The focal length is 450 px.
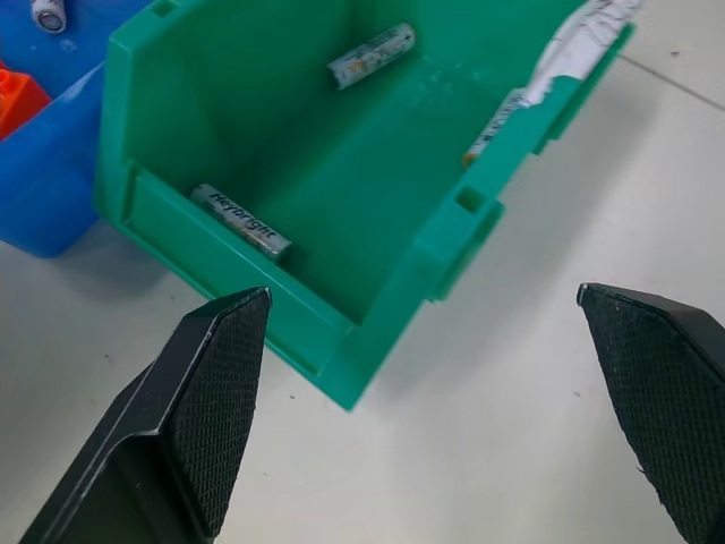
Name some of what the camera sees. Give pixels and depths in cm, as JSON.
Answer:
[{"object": "battery", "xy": [240, 222], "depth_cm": 19.2}, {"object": "white label", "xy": [566, 51], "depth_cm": 15.8}]

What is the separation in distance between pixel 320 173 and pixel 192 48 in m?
0.093

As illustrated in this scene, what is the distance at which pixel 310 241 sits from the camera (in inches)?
8.46

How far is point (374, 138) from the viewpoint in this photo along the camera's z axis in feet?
0.819

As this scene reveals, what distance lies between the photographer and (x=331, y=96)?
0.259 meters

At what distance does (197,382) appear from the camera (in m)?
0.065

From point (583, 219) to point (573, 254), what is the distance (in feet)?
0.071

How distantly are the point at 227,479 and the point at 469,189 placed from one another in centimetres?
9.8

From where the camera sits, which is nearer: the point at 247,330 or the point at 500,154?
the point at 247,330

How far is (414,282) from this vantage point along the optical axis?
0.126 meters

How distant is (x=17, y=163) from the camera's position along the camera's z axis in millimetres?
150

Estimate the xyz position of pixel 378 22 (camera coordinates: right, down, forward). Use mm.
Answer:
(13, -149, 265)

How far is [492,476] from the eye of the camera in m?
0.173

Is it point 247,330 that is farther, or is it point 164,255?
point 164,255

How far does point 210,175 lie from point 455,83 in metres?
0.156

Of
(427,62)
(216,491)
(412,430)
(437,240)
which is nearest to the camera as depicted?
(216,491)

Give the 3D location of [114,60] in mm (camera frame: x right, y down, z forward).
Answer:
(-78, -68, 142)

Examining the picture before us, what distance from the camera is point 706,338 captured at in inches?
2.69
